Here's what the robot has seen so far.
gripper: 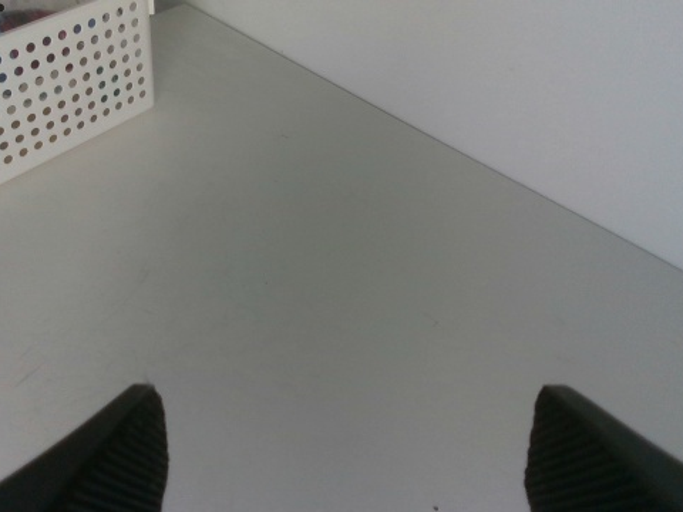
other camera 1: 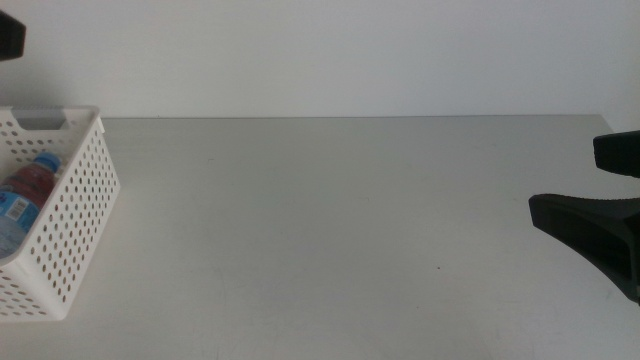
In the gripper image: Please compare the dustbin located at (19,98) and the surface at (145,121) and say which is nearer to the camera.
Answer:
the dustbin located at (19,98)
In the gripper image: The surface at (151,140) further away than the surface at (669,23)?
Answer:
yes
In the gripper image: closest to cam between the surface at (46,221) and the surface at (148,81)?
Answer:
the surface at (46,221)
